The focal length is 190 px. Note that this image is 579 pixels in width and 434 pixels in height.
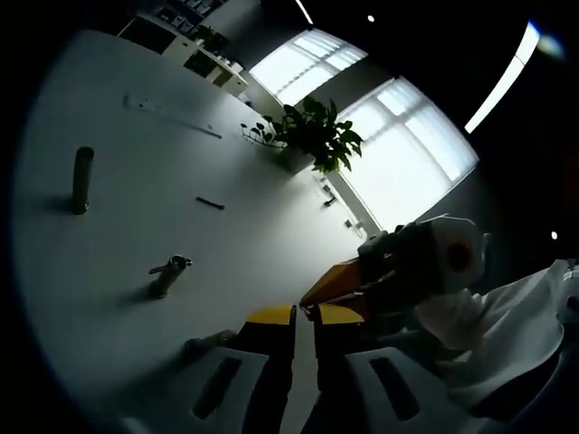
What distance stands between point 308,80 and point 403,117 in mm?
1698

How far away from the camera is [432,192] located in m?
2.03

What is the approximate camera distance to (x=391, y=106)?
84.73 inches

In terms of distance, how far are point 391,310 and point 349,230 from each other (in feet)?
3.48

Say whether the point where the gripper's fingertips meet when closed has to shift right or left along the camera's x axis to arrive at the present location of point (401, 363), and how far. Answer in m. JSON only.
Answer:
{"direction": "right", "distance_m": 0.032}

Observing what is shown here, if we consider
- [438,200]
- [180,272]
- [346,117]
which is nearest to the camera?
[180,272]

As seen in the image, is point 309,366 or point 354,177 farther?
point 354,177

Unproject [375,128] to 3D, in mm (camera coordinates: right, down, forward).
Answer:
(1023, -1263, 2270)

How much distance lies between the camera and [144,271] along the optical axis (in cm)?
13.2

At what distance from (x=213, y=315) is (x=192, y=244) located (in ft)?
0.29

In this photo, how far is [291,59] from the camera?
273.4 cm

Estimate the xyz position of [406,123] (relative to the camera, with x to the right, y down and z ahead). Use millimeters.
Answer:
(1448, -1339, 2094)

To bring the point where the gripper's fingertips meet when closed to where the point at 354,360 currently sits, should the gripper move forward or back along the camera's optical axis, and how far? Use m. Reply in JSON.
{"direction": "back", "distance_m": 0.062}

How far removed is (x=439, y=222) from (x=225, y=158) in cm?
43.0

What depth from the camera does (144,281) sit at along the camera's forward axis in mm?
126

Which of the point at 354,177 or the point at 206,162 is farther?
the point at 354,177

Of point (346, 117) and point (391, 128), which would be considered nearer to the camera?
point (391, 128)

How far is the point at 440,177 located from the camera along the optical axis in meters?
1.98

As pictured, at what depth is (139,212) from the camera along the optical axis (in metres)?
0.16

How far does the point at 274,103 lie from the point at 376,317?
347.1 centimetres

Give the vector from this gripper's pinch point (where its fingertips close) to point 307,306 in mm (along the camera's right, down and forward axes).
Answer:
(1, 2, 8)

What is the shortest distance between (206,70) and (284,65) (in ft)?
4.94

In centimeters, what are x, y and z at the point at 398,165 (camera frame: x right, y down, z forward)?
(126.6, -72.7, 219.1)

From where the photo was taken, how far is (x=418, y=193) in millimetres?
2109

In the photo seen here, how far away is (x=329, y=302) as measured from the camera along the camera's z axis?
129mm

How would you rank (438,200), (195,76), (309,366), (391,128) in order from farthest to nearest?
1. (391,128)
2. (438,200)
3. (195,76)
4. (309,366)

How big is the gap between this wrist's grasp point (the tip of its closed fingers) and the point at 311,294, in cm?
1.3
